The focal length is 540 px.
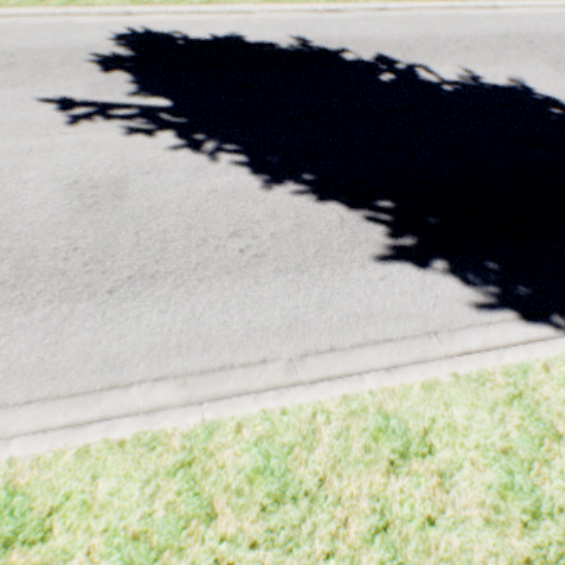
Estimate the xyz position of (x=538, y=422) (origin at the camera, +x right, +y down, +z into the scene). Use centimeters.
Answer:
(206, 110, 432)

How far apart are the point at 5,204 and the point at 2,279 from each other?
3.94 ft

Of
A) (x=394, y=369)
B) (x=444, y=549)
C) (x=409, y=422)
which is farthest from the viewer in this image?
(x=394, y=369)

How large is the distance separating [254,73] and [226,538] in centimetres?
705

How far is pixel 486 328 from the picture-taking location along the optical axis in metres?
5.10

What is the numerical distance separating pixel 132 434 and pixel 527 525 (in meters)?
2.88

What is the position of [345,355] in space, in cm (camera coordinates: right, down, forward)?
(58, 62, 489)

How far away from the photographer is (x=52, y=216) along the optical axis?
6080 millimetres

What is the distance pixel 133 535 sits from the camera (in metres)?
3.80

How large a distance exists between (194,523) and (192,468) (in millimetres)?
372

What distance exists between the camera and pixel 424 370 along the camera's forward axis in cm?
464

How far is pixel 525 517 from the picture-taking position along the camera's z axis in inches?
151

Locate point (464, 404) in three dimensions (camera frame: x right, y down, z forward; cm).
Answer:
(150, 97, 443)

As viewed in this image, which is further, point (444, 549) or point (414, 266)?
point (414, 266)

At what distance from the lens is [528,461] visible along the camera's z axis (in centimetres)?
411

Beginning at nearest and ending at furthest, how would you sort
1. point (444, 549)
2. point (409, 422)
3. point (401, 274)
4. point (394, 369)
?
point (444, 549)
point (409, 422)
point (394, 369)
point (401, 274)

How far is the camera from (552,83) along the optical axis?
8713 millimetres

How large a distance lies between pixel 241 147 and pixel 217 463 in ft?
14.1

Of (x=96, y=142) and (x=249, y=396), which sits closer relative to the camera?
(x=249, y=396)

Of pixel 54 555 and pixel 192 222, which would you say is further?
pixel 192 222

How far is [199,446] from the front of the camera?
13.8ft

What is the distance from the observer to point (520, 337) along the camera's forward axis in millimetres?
5033

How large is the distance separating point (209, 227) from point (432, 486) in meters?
3.44
